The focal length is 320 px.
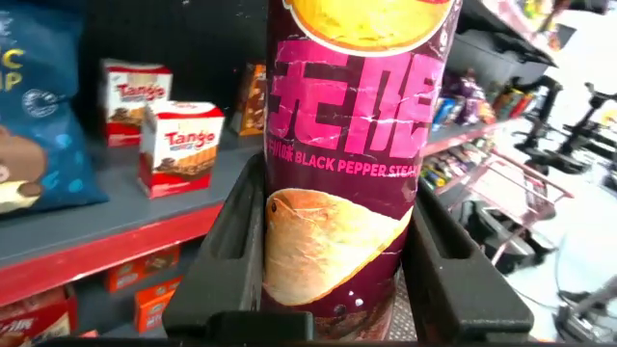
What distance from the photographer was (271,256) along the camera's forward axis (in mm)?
97

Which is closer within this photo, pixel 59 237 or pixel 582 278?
pixel 59 237

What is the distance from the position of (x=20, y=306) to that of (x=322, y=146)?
2.244ft

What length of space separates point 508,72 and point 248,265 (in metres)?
2.287

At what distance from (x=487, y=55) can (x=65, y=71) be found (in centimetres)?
175.0

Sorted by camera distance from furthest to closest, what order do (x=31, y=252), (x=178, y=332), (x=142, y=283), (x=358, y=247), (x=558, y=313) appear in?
(x=558, y=313)
(x=142, y=283)
(x=31, y=252)
(x=358, y=247)
(x=178, y=332)

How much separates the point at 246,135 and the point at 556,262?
8.047 feet

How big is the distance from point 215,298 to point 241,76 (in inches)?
25.46

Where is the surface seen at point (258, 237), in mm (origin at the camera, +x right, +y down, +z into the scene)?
(-12, 19, 92)

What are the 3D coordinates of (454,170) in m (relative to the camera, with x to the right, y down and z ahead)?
(0.894, -0.009, 1.819)

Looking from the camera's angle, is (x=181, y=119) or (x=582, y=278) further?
(x=582, y=278)

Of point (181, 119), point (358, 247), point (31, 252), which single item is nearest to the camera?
point (358, 247)

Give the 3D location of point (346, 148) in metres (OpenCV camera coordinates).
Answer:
(0.012, -0.006, 0.080)

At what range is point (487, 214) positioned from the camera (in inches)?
75.45

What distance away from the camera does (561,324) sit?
5.395 feet

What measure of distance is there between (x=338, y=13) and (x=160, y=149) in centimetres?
39.1

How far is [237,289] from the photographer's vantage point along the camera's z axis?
0.239 feet

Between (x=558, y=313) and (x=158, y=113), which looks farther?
(x=558, y=313)

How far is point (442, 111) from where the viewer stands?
3.700 ft

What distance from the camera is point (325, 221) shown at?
8.6cm

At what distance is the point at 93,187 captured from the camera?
0.395 meters

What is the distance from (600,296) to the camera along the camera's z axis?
166.4 centimetres

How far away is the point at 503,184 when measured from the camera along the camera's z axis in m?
1.618
